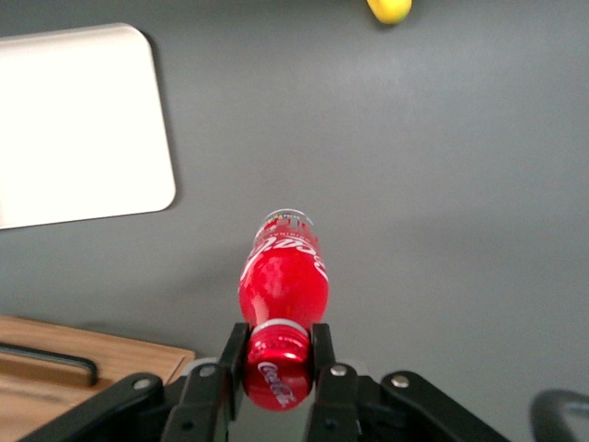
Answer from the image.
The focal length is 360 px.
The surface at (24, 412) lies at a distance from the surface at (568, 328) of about 0.790 m.
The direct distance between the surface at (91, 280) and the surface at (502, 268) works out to 0.664 m.
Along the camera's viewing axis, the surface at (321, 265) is 0.190 m out.
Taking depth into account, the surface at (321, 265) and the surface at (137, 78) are 0.462 m apart.
